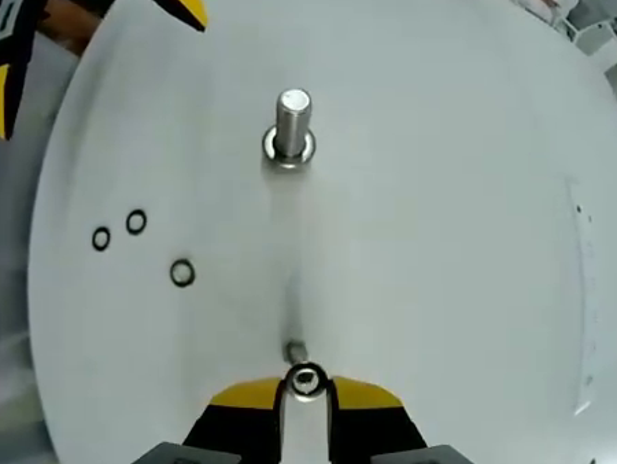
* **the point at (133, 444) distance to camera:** 14.6 cm
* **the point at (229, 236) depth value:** 18.8 cm
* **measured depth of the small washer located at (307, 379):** 11.9 cm
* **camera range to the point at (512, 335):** 19.9 cm
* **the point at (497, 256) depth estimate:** 21.1 cm
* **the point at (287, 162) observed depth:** 18.6 cm
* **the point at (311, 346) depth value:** 18.0 cm
